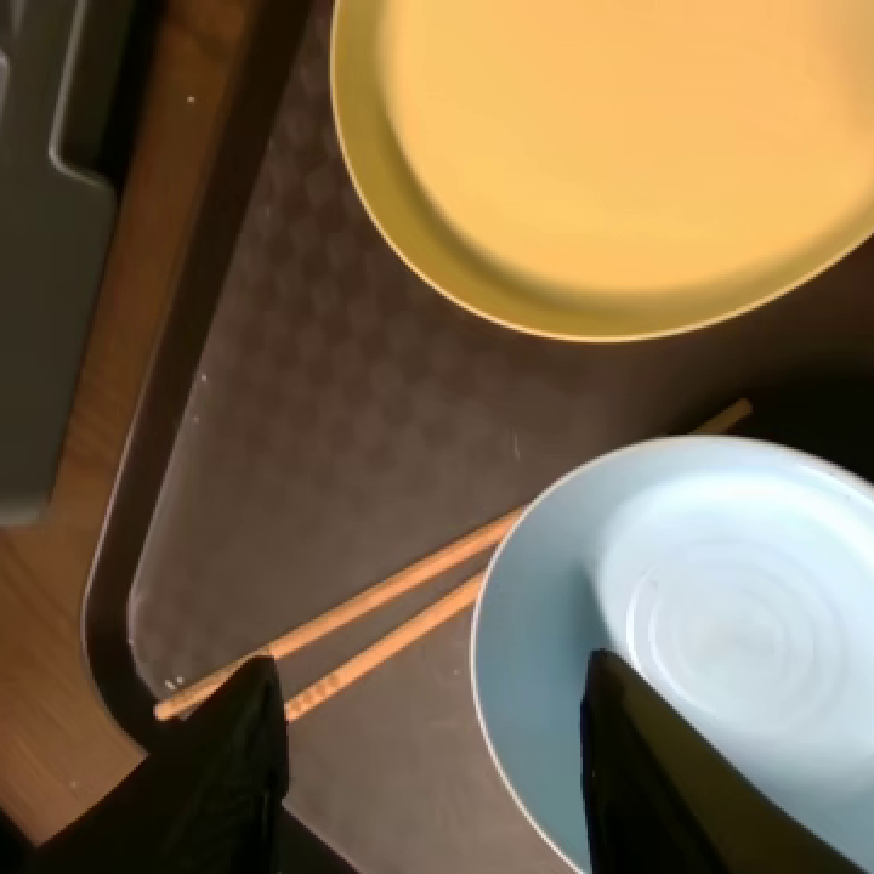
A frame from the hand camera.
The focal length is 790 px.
To line the hand up with the yellow plate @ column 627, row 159, how far left or right, and how far up or down, in inches?
Answer: Right by 2.4 inches, up by 1.9 inches
hmm, the white bowl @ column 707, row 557... left of my hand or right?
Answer: Right
How far does the arm still need to advance before the fingertips are even with the yellow plate, in inches?
Answer: Around 6.7 inches
How far off is the white bowl from whoever took this picture, in inches?
Answer: Around 8.7 inches
